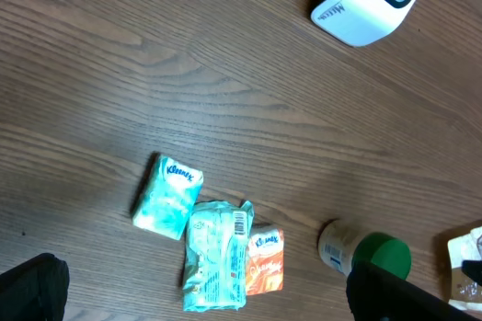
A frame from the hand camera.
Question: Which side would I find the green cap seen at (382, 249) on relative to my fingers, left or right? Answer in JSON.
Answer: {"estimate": "right"}

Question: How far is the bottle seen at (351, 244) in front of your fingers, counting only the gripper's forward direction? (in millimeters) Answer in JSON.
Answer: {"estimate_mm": 205}

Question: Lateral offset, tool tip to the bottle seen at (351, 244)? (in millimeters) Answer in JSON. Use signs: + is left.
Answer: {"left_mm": -175}

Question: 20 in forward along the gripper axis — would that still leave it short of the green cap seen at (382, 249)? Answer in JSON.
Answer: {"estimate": false}

